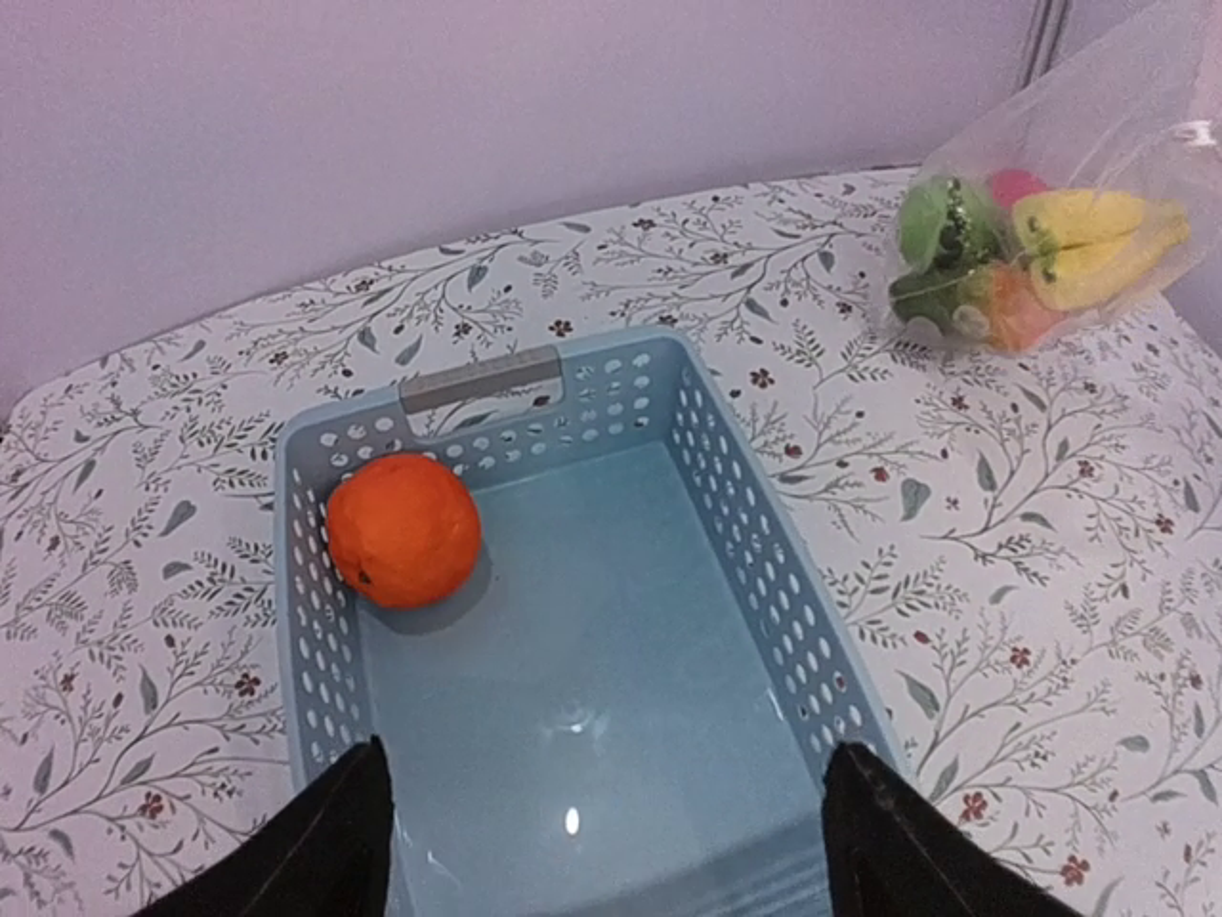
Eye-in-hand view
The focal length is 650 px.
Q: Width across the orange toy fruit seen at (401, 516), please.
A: That'd be about 7.1 centimetres.
